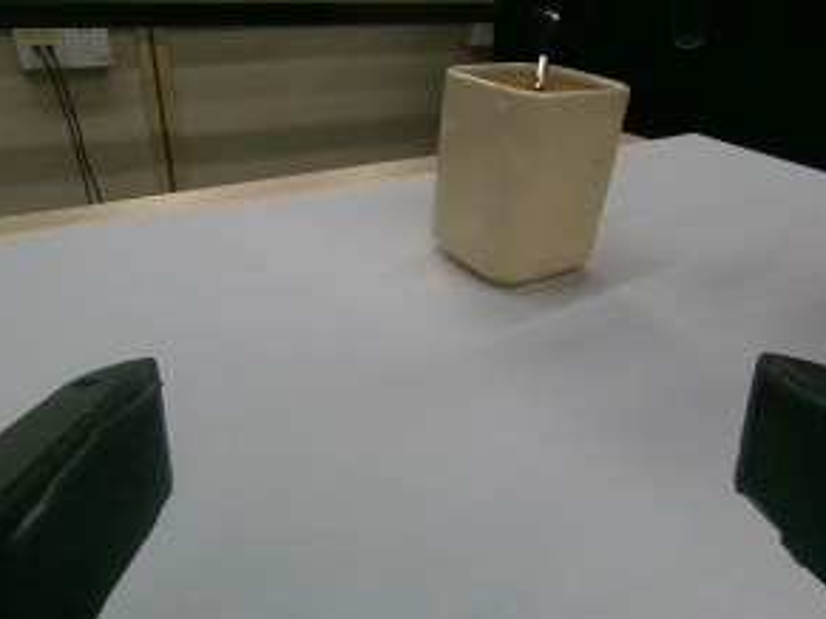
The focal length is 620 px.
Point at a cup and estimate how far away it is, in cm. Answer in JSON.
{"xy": [526, 171], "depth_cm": 31.6}
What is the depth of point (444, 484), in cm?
23.0
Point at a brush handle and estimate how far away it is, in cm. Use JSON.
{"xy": [543, 66], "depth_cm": 36.7}
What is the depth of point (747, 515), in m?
0.224
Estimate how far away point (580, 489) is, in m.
0.231
